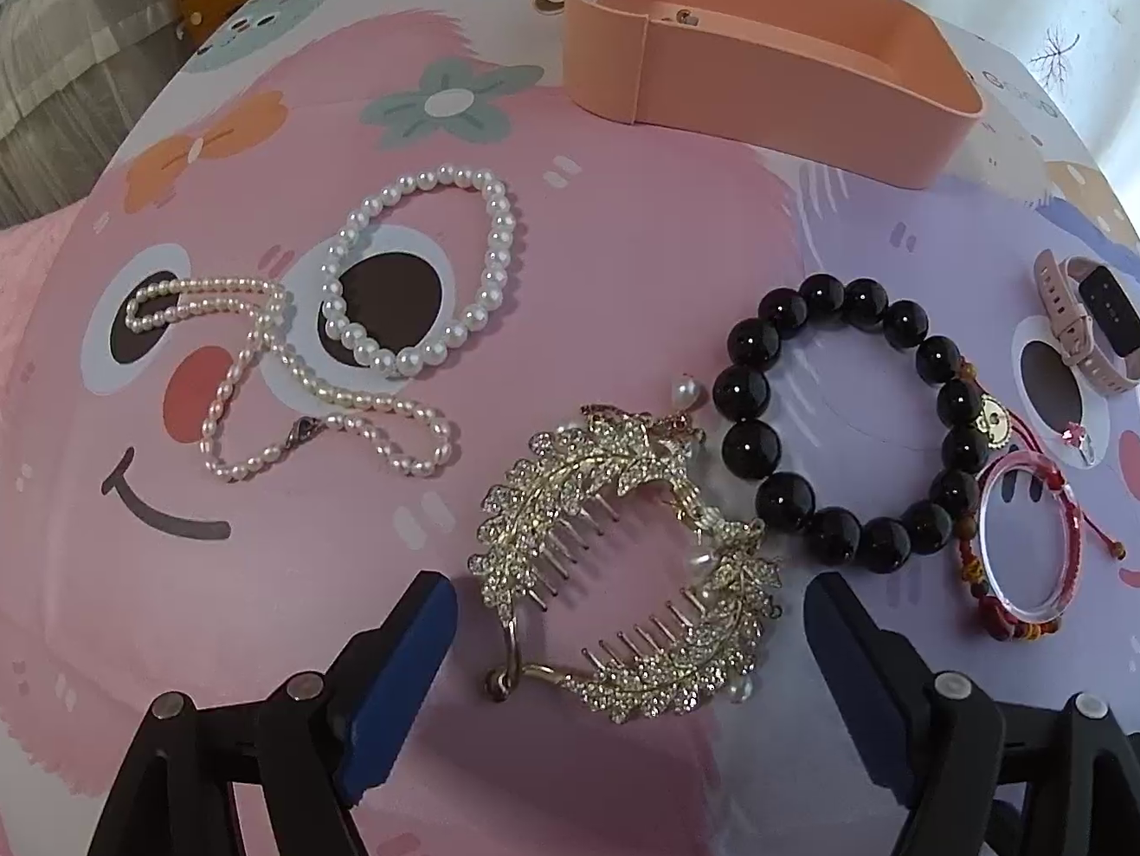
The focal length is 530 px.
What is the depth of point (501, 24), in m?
0.212
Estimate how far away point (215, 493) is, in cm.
12.1
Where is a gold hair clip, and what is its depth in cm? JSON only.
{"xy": [619, 450], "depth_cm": 12.9}
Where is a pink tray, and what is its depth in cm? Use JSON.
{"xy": [681, 32], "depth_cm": 14.4}
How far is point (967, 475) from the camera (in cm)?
13.3
